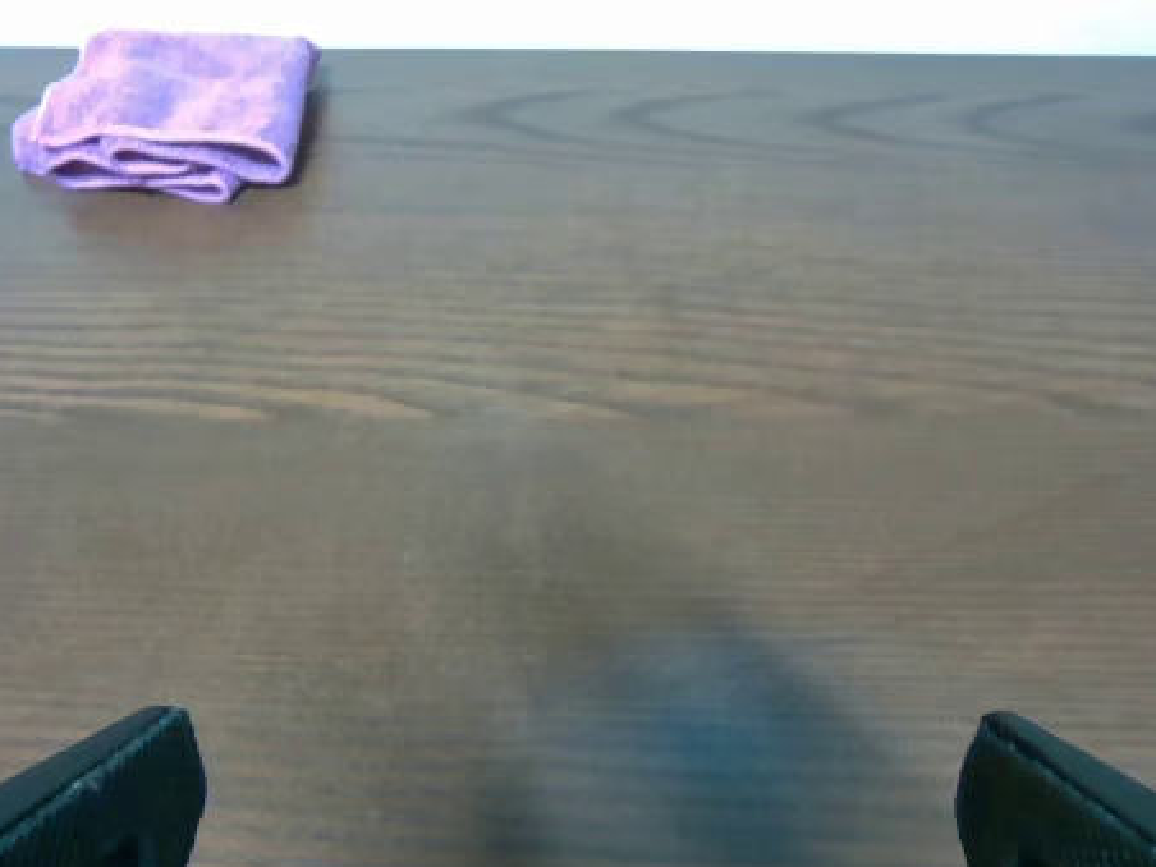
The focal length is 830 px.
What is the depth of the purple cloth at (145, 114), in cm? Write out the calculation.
Actual span ≈ 12.8 cm
Opposite edges: (35, 110), (301, 122)
Span in pixels = sqrt((301 - 35)^2 + (122 - 110)^2) = 266 px
Depth = focal length * actual span / span in pixels = 830 * 12.8 / 266 = 39.9 cm
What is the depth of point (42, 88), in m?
0.500
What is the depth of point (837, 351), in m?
0.342
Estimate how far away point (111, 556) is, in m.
0.266
